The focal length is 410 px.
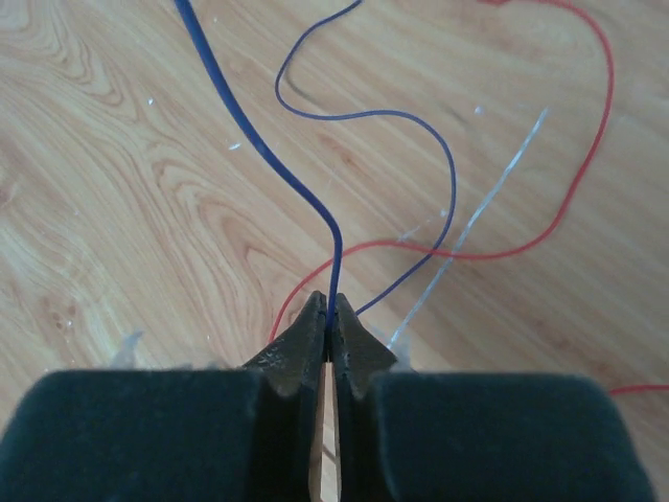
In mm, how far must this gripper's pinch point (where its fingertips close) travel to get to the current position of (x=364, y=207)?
68

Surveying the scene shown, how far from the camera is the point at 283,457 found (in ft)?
0.141

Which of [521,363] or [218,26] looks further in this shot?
[218,26]

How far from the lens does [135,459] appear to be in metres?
0.030

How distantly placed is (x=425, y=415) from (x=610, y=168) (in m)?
0.193

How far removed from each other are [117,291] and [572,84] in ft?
0.830

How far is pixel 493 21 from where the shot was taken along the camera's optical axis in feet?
0.657

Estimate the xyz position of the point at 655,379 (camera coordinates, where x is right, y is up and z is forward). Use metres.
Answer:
(0.131, -0.053, 0.162)

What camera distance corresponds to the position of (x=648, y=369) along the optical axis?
163 millimetres

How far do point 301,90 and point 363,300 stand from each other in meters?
0.116

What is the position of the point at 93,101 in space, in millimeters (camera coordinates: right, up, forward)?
(-146, 90, 247)

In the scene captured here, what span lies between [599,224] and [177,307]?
20.5cm

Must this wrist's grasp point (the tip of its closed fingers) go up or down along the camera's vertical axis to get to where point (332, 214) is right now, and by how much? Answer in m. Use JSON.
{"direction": "up", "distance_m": 0.036}

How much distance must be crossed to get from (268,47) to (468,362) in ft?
0.639

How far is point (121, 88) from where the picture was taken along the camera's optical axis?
0.244 meters

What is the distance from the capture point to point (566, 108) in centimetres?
18.6

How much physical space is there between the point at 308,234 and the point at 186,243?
0.223 feet

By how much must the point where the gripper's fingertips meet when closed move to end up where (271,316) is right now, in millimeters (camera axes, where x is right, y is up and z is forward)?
(-23, -14, 52)

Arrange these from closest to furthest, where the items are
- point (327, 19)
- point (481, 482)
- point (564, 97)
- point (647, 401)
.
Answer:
point (481, 482) < point (647, 401) < point (564, 97) < point (327, 19)

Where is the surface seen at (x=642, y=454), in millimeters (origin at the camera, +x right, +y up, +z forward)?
(123, -81, 159)

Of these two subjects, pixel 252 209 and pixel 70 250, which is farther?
pixel 70 250

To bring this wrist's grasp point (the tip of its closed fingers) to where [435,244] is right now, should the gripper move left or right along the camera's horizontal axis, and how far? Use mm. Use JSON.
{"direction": "right", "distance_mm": 55}

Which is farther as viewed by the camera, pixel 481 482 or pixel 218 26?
pixel 218 26

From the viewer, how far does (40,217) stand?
0.242 meters

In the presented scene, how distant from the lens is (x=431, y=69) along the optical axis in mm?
203

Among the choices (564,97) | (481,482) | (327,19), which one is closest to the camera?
(481,482)

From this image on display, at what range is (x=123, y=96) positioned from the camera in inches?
9.55
